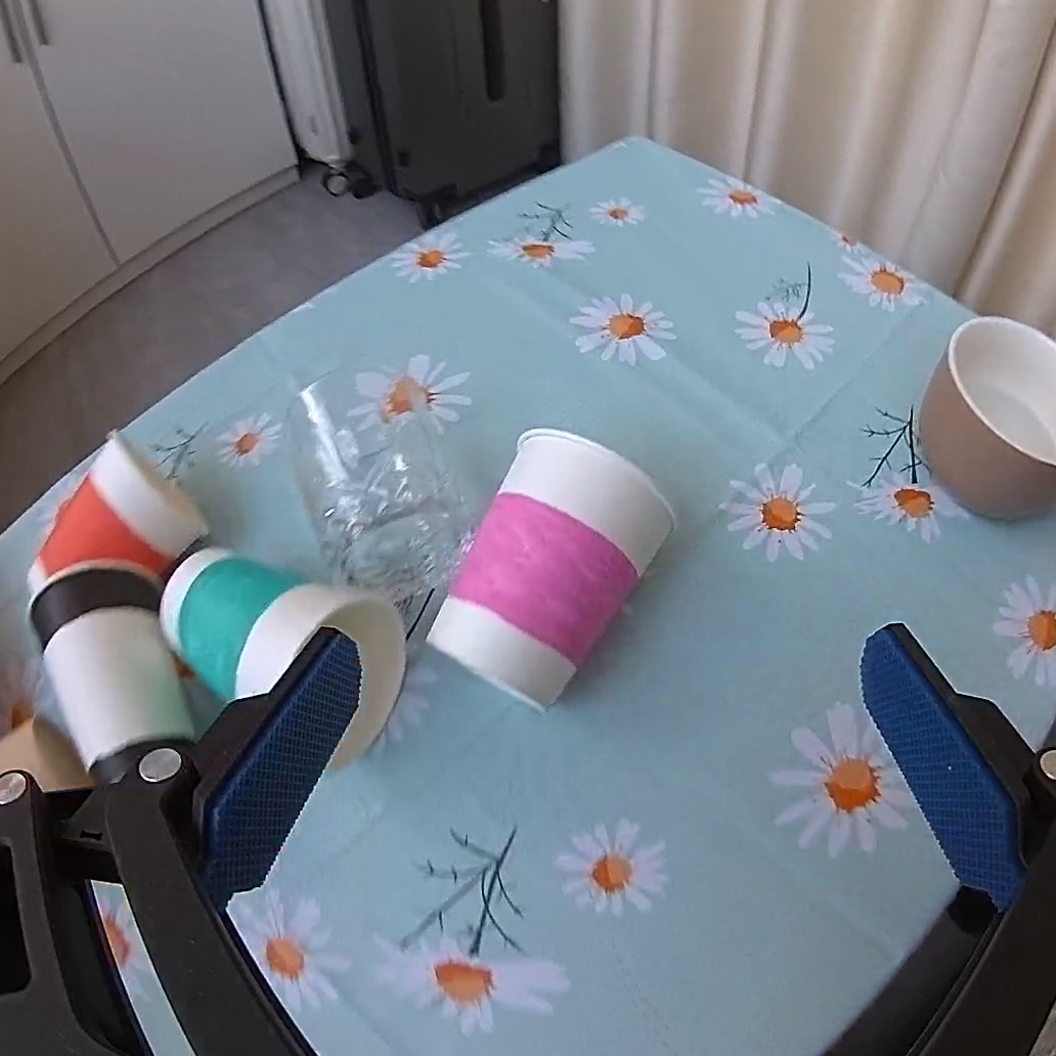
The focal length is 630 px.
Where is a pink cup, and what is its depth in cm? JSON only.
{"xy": [575, 524], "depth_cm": 22.2}
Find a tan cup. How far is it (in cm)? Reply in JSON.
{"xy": [1008, 408], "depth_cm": 31.6}
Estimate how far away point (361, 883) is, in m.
0.195
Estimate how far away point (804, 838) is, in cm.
21.2
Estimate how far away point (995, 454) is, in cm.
25.3
